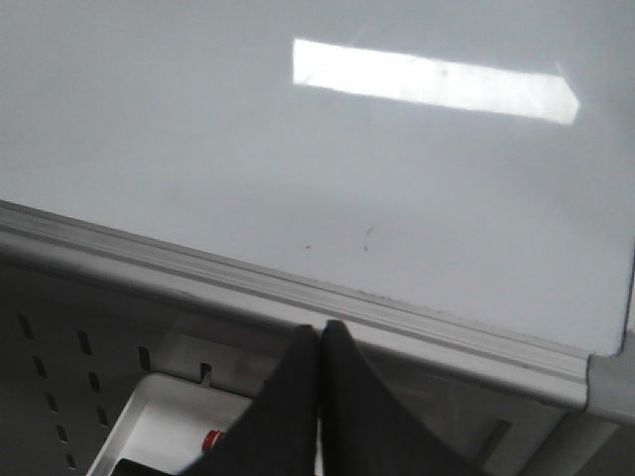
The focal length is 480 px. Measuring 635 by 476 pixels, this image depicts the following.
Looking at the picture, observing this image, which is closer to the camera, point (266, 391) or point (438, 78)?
point (266, 391)

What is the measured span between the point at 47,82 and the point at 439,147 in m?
0.16

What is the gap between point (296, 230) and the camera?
185 mm

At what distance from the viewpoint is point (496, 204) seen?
0.598ft

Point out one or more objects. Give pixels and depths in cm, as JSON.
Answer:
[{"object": "white tray", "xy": [164, 416], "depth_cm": 30.5}]

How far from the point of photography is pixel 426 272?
0.18 m

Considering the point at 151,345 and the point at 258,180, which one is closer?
the point at 258,180

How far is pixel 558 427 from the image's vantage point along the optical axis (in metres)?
0.22

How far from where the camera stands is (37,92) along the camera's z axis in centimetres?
20.0

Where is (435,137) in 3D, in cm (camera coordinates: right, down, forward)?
(4.4, -3.5, 18.8)

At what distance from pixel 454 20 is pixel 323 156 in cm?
7.6

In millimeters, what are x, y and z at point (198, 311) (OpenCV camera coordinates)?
(-48, 33, 189)

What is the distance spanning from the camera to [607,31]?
0.625 ft

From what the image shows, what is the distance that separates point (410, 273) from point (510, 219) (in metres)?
0.04

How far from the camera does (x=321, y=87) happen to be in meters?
0.19

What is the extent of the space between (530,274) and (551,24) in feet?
0.32

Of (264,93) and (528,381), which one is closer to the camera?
(528,381)

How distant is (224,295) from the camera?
18.1 cm
